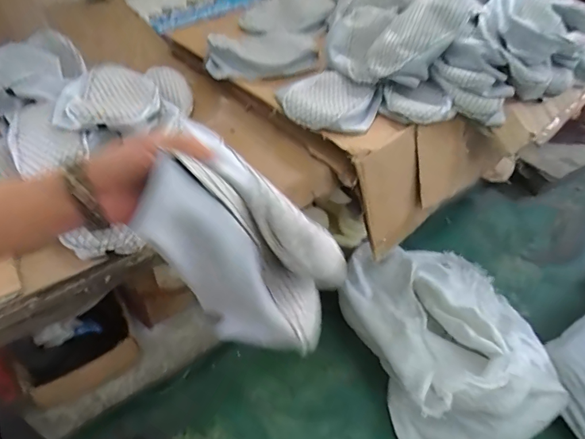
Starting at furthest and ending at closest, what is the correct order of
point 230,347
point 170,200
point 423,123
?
point 230,347, point 423,123, point 170,200

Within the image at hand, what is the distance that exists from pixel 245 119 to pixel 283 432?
0.946 meters

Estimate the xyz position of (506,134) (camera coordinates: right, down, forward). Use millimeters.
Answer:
(623, -247, 1246)

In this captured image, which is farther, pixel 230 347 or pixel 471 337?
pixel 230 347

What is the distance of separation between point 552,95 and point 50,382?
1.667m

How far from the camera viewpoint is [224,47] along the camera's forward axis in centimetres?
122.1

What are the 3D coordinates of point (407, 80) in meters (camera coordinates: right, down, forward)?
(0.318, -0.386, 1.185)

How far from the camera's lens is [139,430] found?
50.79 inches

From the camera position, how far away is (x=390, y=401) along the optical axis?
4.421 feet

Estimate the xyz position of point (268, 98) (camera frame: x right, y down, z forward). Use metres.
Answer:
(-0.062, -0.316, 1.118)

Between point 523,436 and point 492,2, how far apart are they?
4.077 ft

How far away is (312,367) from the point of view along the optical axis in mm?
1395

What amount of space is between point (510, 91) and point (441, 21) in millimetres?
303

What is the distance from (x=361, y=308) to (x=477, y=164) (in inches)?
23.36

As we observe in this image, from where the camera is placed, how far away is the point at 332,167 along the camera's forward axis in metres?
1.046

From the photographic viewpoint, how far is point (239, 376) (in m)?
1.393

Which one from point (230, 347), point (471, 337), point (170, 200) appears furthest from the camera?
point (230, 347)

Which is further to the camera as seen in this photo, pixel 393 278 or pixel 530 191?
pixel 530 191

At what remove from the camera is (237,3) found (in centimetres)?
161.6

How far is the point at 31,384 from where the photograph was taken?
3.594ft

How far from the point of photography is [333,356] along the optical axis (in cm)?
141.5

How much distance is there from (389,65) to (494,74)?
28.3 centimetres
